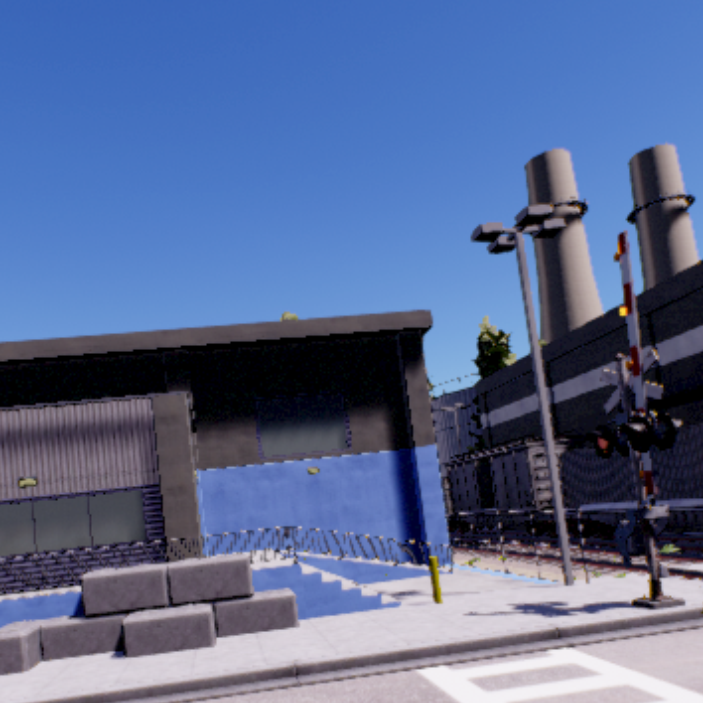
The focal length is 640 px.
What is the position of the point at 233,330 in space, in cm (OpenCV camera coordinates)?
(-491, -67, 2613)

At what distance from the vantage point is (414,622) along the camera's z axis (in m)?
13.5

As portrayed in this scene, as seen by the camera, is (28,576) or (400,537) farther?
(400,537)

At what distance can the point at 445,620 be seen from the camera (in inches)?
528

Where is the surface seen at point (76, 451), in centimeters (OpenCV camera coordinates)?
(-767, 282, 1676)

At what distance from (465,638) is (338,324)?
1719 centimetres

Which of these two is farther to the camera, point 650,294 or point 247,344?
point 650,294

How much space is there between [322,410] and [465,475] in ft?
50.9

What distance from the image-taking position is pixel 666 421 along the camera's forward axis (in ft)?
43.3

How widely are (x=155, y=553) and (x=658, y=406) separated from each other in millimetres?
22300

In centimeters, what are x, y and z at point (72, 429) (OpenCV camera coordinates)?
(-780, 223, 1690)

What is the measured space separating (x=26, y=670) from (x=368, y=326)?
61.6 ft

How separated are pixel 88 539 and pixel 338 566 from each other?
30.4 feet

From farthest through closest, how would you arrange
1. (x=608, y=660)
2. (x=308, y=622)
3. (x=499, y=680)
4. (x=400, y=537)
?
(x=400, y=537) → (x=308, y=622) → (x=608, y=660) → (x=499, y=680)

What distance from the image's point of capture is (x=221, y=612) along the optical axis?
13.9 metres

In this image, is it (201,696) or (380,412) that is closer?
(201,696)

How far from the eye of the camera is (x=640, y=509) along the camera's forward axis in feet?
43.3

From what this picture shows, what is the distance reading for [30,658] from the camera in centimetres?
1216

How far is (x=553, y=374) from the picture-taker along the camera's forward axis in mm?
39352

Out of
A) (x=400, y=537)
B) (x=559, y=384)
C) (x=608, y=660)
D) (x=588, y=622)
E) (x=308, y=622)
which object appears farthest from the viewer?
(x=559, y=384)

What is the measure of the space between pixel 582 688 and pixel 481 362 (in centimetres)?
4465

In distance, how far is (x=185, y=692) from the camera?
997cm

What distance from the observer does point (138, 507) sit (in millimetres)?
16804
